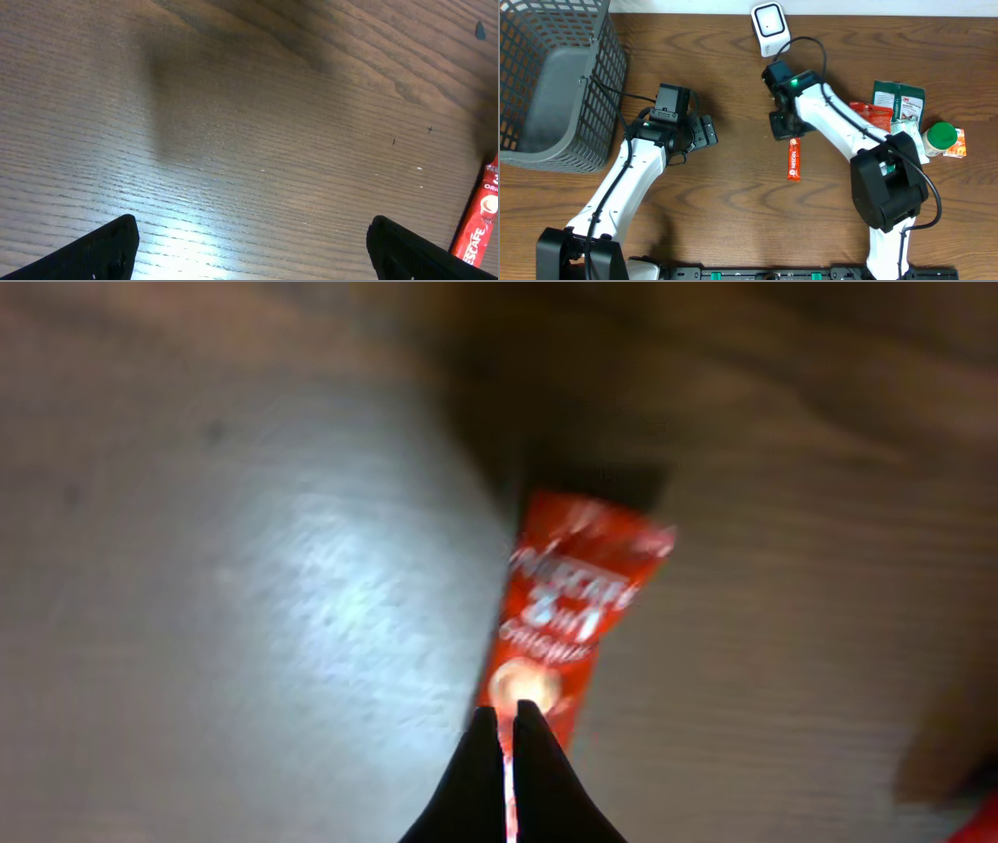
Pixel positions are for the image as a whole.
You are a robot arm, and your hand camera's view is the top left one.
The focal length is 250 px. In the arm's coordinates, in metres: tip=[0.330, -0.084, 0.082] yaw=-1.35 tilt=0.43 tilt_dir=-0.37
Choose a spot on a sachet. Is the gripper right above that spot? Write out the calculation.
Sachet: at (478, 225)
Going straight down, the gripper lands at: (218, 173)
Offset right in the picture ≈ 0.251 m
Offset up in the picture ≈ -0.063 m
Picture right, in the arm's axes = (cos(yaw), sin(yaw)) = (cos(-1.35), sin(-1.35)) = (0.219, -0.976)
Picture up, in the arm's axes = (-sin(yaw), cos(yaw)) = (0.976, 0.219)
Move = offset right × picture right + offset up × picture up = 0.251 × (0.219, -0.976) + (-0.063) × (0.976, 0.219) = (-0.007, -0.259) m
Target = tip + move = (0.330, -0.084) + (-0.007, -0.259) = (0.323, -0.343) m
Distance to move = √((-0.007)² + (-0.259)²) = 0.259 m
Lined up (within 0.02 m)? 0.259 ≥ 0.02, so no
